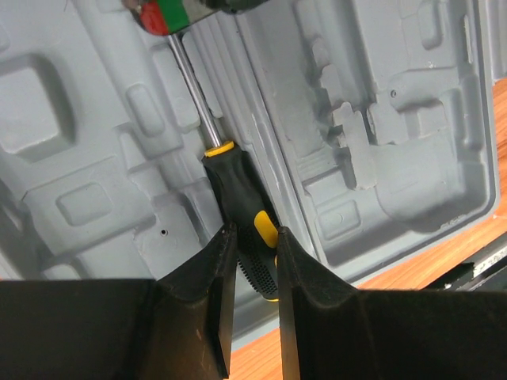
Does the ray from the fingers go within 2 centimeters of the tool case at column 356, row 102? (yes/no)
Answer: No.
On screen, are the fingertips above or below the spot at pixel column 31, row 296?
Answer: The fingertips appear above the spot at pixel column 31, row 296 in the picture.
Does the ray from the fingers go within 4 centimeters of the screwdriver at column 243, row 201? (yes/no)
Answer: Yes.
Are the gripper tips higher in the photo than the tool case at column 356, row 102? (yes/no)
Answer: No.
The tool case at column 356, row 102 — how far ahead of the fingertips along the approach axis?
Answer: I'd say 56 millimeters.
